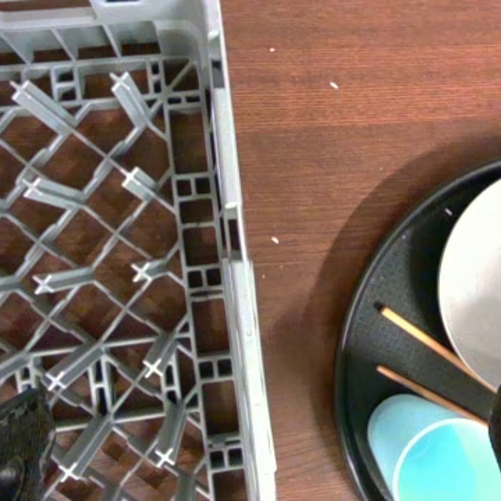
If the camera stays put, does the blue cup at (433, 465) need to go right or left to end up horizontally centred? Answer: left
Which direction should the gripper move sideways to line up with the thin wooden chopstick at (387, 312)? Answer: right
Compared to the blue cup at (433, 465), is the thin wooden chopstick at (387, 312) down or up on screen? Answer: up
